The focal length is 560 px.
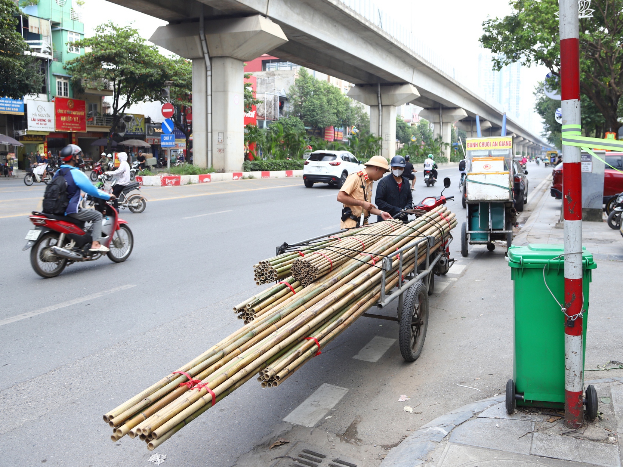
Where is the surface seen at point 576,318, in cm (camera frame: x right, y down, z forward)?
(155, 49, 324)

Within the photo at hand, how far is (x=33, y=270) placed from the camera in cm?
782

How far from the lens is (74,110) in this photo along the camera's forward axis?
40.7m

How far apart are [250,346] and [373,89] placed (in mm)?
42128

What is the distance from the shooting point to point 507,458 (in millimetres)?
2955

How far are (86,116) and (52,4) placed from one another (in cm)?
789

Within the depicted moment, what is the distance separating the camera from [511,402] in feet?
11.3

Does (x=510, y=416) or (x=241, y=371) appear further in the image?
(x=510, y=416)

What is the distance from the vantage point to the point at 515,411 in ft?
11.6

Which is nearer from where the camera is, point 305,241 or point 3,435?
point 3,435

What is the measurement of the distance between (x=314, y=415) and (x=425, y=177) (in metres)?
21.3

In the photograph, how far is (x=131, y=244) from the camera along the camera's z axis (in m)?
8.84

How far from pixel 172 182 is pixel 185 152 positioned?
2758 cm

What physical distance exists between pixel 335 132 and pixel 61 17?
3864cm

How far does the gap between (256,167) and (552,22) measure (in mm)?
15188

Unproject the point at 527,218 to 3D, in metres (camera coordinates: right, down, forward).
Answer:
(5.88, -0.40, 15.08)

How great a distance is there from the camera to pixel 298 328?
10.9ft

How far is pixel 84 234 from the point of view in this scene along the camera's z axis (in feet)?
25.7

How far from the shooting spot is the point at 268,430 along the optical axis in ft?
11.8

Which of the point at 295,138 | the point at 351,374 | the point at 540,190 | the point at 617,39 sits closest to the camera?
the point at 351,374

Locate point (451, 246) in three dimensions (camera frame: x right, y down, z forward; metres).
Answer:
(2.76, 0.26, 10.96)

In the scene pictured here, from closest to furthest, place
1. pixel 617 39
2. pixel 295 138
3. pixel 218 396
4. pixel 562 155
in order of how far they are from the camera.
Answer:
1. pixel 218 396
2. pixel 562 155
3. pixel 617 39
4. pixel 295 138

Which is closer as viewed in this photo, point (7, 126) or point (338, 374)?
point (338, 374)
